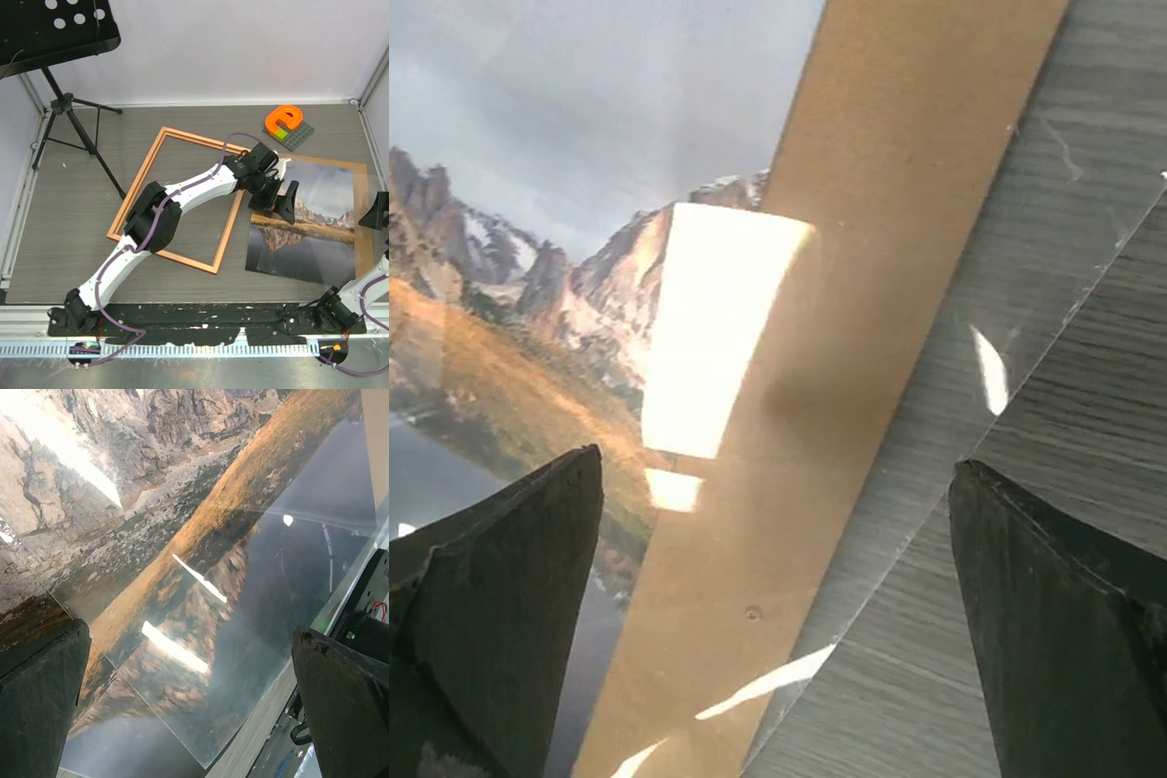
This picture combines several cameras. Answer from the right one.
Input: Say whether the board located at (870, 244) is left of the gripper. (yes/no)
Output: no
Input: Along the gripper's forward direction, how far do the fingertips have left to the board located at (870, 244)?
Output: 4.6 centimeters
